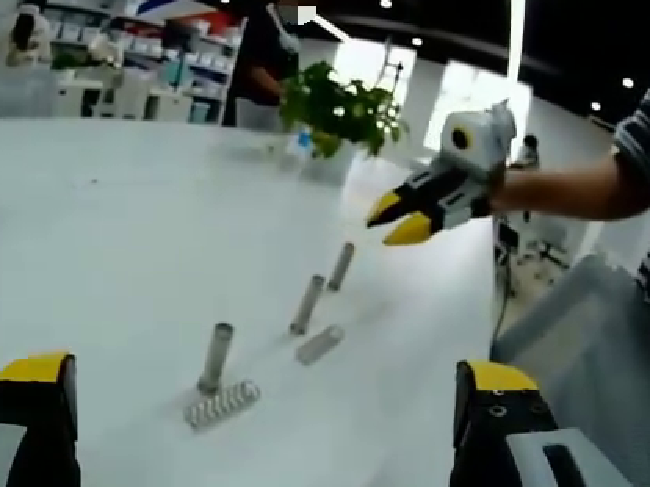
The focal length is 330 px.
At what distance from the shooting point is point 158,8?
11.619 ft

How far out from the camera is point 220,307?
28.9 centimetres

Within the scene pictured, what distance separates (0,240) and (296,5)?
1.516 m

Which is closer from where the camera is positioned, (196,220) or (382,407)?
(382,407)

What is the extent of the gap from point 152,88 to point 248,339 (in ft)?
9.853

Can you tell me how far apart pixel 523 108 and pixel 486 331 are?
15.524 feet

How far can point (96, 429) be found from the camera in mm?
136

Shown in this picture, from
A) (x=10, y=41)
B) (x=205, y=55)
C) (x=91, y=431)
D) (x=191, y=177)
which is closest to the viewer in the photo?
(x=91, y=431)

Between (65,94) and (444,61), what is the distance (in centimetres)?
487.9

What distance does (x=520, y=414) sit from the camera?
7.4 centimetres

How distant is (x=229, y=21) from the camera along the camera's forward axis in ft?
14.273

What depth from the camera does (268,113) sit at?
4.759 feet

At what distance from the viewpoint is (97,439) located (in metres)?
0.131

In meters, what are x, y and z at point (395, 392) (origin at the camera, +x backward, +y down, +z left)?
(-0.259, 0.126, -0.063)

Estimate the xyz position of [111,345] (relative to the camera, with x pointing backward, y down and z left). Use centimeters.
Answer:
(-19.8, 7.9, 15.0)

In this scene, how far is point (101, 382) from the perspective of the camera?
0.166 m

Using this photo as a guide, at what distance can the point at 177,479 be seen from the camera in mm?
134

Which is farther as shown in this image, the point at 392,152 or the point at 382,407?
the point at 392,152

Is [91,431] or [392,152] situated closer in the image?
[91,431]

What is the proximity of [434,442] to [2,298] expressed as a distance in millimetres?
360

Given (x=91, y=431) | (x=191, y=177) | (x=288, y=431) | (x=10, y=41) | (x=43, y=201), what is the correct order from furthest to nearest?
(x=10, y=41), (x=191, y=177), (x=43, y=201), (x=288, y=431), (x=91, y=431)

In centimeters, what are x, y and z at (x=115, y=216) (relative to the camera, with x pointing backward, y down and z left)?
(-36.0, -2.9, 26.4)

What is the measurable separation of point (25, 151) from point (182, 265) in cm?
48.3
